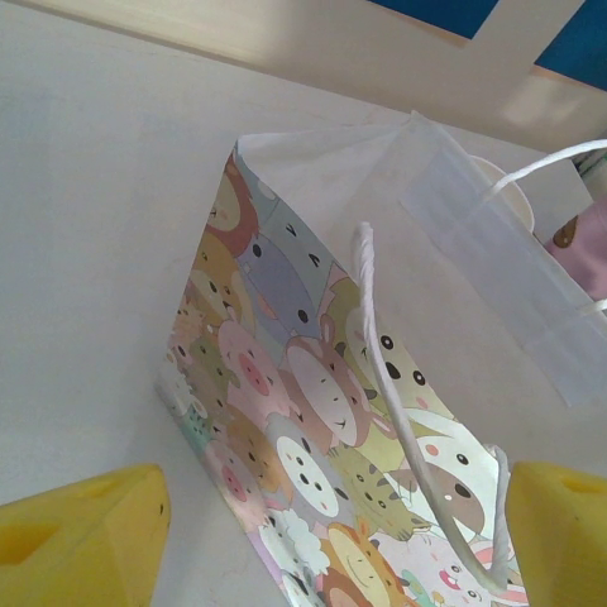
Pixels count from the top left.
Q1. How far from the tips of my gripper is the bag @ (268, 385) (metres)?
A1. 0.17 metres

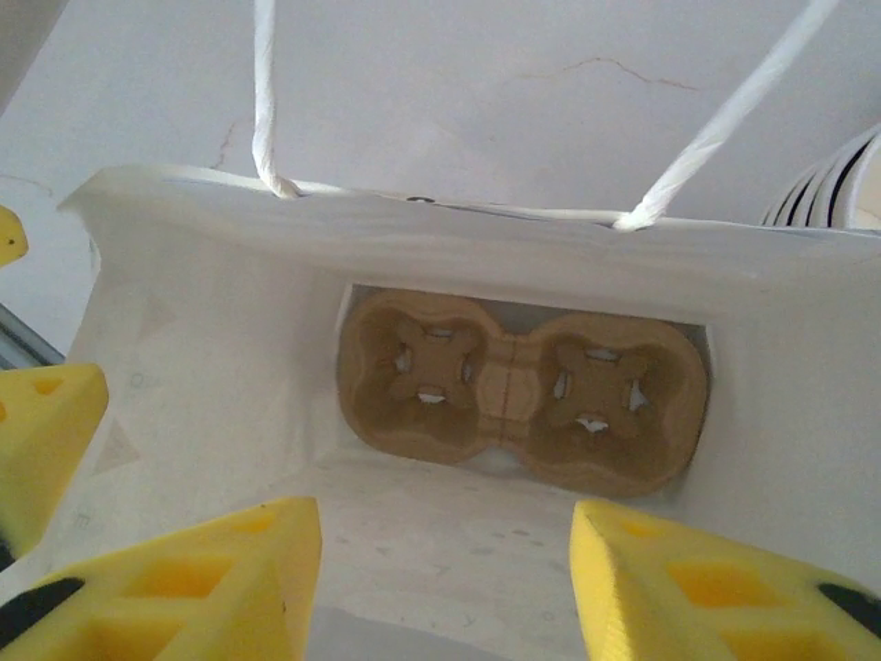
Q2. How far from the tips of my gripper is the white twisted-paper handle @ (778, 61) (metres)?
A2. 0.39 metres

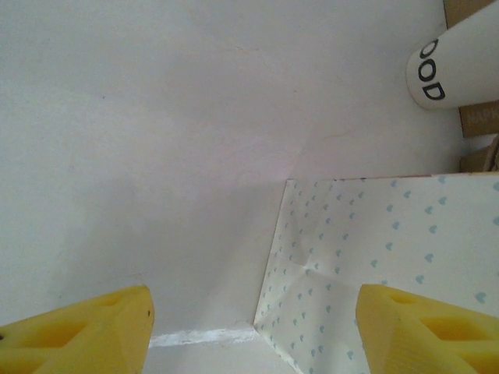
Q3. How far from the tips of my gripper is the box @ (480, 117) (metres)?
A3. 0.33 metres

